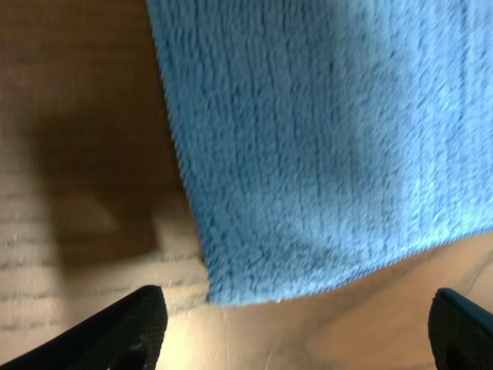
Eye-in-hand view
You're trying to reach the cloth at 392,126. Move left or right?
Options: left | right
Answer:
right
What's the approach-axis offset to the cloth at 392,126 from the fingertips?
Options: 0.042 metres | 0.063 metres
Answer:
0.063 metres
